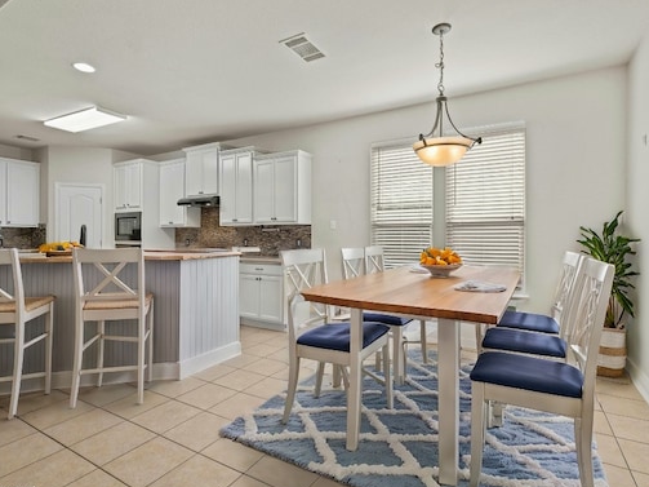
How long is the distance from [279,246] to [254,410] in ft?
10.1

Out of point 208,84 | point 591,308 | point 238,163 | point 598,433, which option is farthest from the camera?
point 238,163

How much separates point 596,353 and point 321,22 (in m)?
2.50

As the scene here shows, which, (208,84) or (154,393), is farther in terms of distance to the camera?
(208,84)

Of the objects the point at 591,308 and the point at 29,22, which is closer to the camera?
the point at 591,308

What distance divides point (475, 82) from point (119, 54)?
10.4ft

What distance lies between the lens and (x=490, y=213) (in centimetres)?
379

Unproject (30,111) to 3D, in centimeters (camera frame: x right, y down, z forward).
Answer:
(-343, -154, 439)

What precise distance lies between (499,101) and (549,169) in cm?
85

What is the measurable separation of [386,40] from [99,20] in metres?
2.00

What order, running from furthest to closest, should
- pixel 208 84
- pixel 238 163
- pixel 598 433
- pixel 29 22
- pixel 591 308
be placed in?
pixel 238 163, pixel 208 84, pixel 29 22, pixel 598 433, pixel 591 308

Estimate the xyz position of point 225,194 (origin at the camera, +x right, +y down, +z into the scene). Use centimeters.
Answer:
(-141, -70, 531)

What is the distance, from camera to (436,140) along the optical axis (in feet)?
8.24

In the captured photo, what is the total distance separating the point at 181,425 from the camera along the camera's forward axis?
225 cm

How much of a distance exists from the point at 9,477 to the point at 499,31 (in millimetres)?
3901

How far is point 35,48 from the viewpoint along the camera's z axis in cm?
293

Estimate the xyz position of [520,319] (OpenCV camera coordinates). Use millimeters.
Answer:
(1390, 539, 2602)

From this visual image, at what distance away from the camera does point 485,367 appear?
168cm

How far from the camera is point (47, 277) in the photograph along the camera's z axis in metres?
2.84

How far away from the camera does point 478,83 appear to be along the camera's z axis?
11.7 feet

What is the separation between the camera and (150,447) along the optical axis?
2024mm

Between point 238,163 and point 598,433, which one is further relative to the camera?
point 238,163

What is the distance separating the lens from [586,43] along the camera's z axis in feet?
9.32
